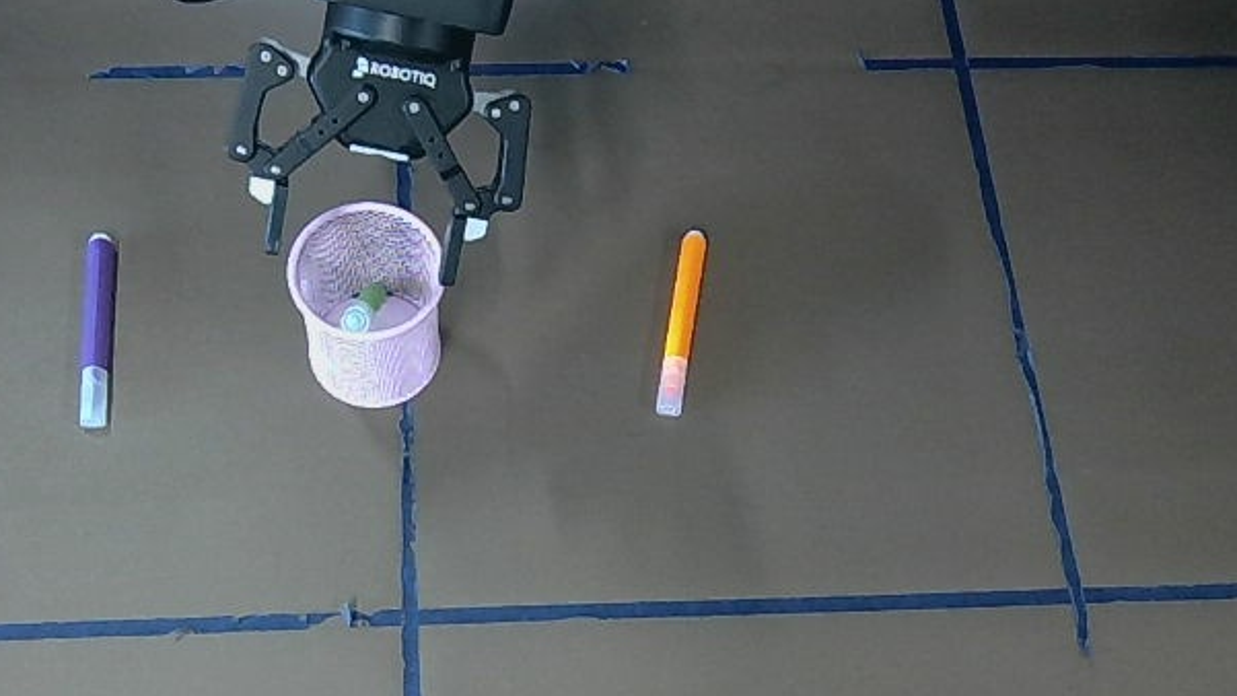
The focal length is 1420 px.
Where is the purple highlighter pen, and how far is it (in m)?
(99, 303), 0.904 m
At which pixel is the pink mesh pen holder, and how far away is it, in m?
(369, 276), 0.906 m
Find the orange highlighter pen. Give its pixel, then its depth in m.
(690, 281), 0.926 m
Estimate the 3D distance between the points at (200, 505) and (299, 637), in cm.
10.4
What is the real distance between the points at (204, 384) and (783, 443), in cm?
36.4
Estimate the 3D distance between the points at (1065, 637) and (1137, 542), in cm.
8.4
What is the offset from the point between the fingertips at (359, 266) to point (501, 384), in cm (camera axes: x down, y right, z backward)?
5.5, 7.4, -15.0
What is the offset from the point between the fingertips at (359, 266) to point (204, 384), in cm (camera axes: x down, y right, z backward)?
5.5, -11.2, -14.4
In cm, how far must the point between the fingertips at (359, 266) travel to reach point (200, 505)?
20.5
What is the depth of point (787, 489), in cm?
88.2
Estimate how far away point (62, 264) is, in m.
0.92
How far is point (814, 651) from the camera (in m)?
0.84
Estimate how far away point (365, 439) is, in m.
0.88
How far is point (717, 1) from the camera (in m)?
1.03
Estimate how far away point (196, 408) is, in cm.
88.5
